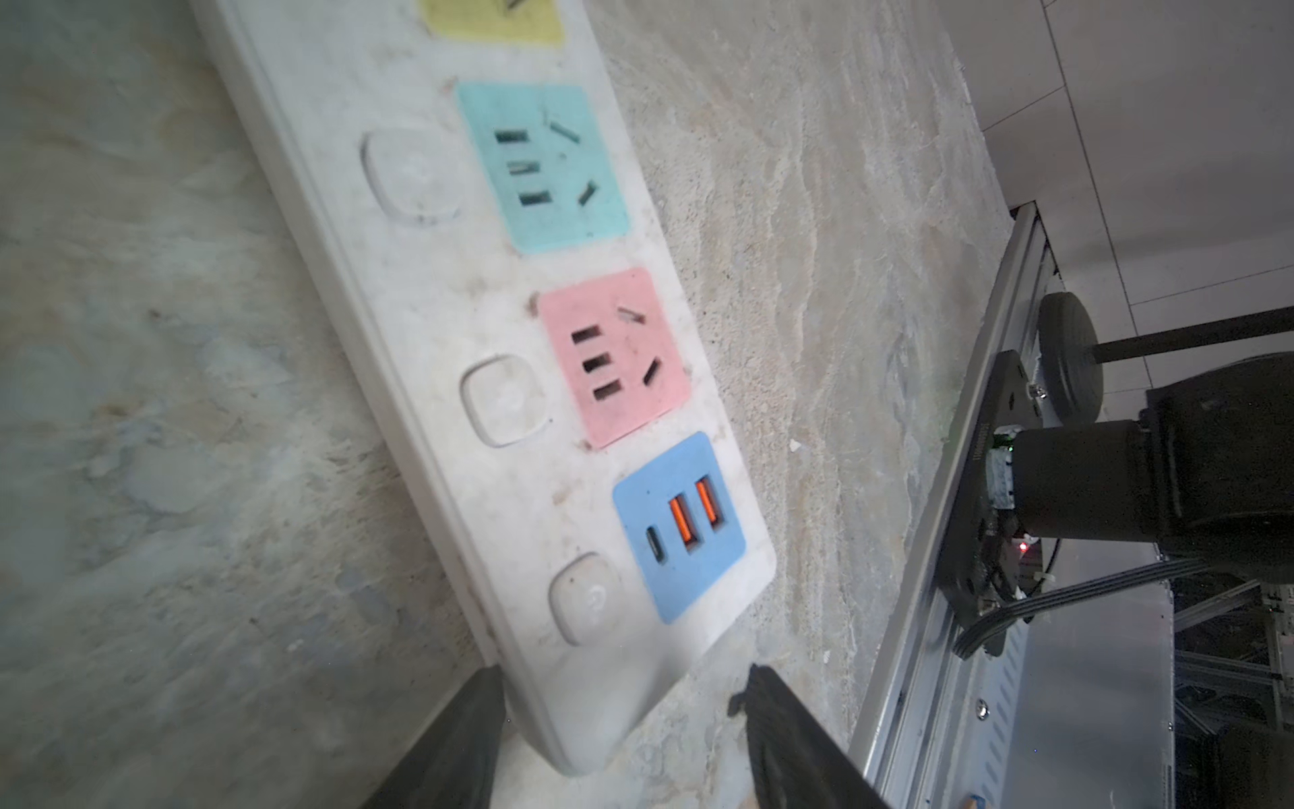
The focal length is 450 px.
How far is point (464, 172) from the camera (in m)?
0.09
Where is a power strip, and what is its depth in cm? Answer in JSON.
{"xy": [433, 122], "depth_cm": 8.9}
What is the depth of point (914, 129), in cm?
29.4
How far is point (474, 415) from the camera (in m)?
0.09
